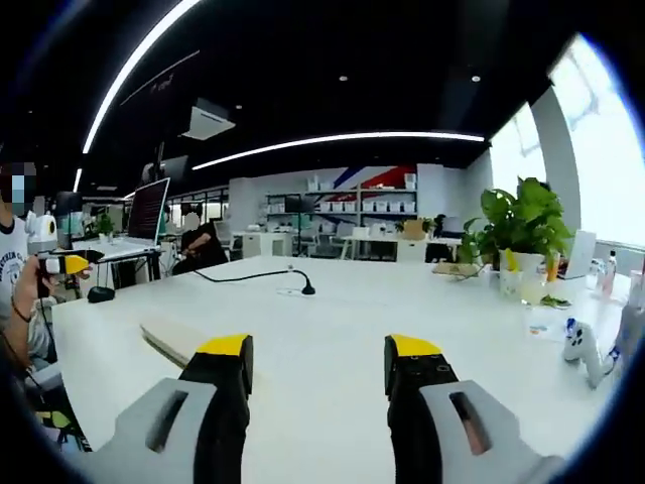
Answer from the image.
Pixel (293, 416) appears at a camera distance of 0.16 m.
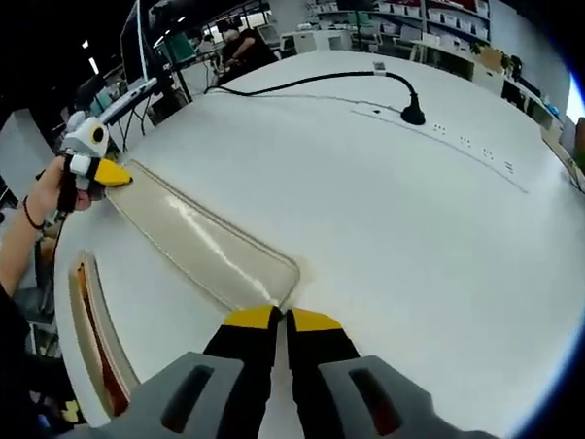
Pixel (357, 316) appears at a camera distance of 0.12 m.
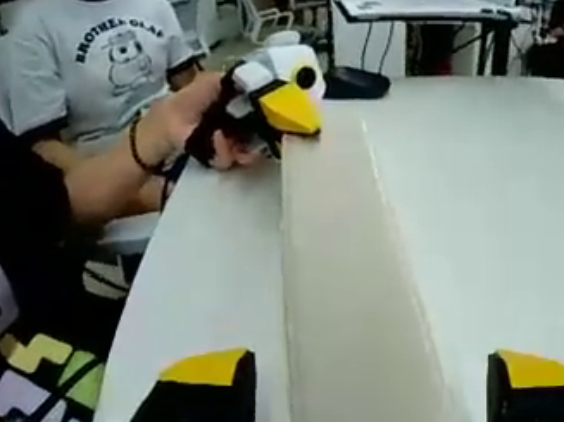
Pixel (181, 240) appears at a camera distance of 0.27 m.
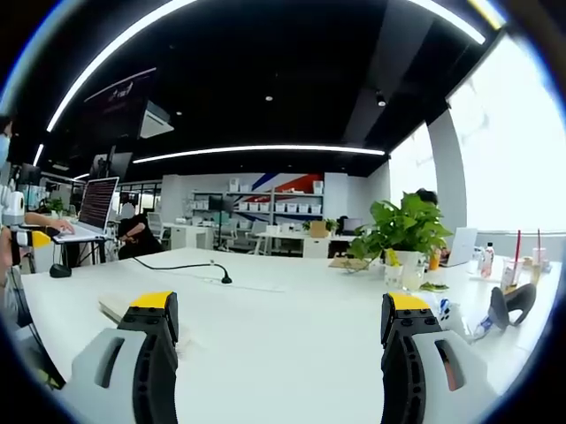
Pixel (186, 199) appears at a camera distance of 5.27 m.
